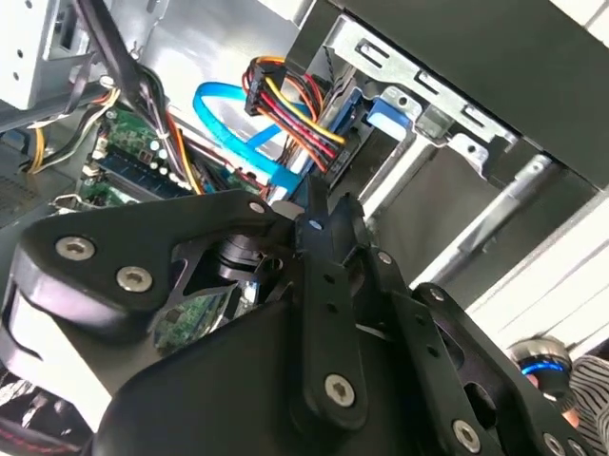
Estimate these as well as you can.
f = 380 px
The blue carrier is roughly 0.4 in across.
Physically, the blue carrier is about 0.7 in in length.
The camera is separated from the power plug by 6.4 in.
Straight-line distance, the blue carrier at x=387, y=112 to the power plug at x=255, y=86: 2.3 in.
